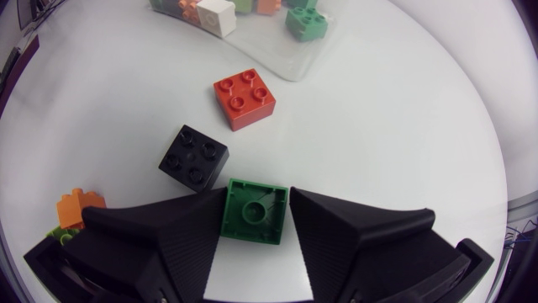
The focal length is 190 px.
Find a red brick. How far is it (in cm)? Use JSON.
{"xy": [245, 99], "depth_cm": 11.6}
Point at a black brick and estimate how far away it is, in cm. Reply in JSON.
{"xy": [193, 157], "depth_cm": 10.5}
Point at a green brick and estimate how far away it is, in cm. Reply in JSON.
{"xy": [255, 209], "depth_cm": 11.3}
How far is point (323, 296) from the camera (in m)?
0.064
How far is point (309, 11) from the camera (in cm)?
15.6
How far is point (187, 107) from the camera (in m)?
0.135
